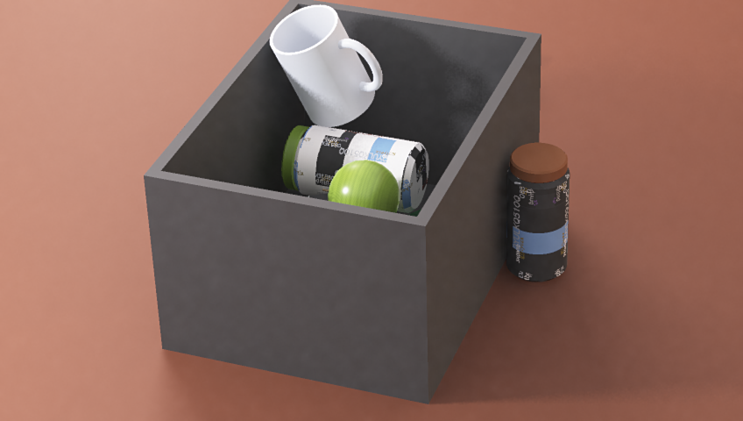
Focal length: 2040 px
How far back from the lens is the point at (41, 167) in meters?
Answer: 2.49m
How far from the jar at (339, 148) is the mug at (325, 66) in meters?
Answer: 0.09m
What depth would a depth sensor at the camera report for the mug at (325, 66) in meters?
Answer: 2.25m
